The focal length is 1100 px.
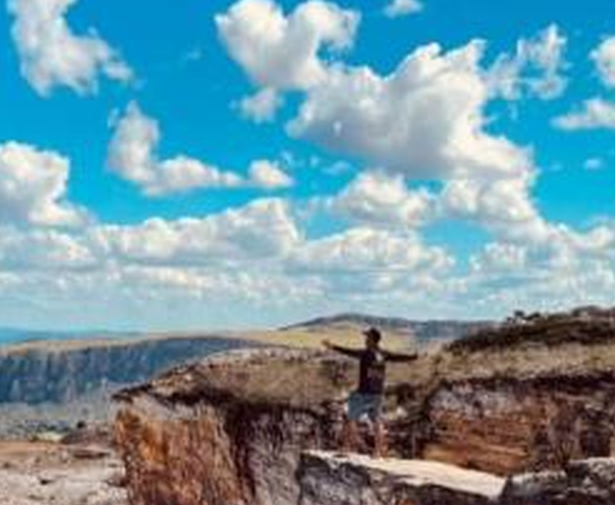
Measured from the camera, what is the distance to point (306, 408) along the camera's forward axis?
28175 millimetres

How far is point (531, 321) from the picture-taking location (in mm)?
38152

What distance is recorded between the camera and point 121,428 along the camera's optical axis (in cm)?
4302

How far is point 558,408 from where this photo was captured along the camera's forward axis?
22307 millimetres

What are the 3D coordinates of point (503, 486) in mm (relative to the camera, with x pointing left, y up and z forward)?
(-2098, -2494, 11438)

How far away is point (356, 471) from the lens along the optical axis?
13657 millimetres

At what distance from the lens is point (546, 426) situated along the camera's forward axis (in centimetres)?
2248

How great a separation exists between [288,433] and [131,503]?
1593cm

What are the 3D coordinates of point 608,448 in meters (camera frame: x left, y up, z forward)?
(-5.84, -3.79, 20.76)

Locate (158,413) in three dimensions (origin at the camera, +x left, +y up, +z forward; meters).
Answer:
(5.21, -5.67, 38.15)

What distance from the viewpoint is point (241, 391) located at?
31.6m

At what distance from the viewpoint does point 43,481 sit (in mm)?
62223

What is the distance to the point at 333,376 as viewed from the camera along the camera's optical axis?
3080 cm

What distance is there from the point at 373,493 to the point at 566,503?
11.4ft
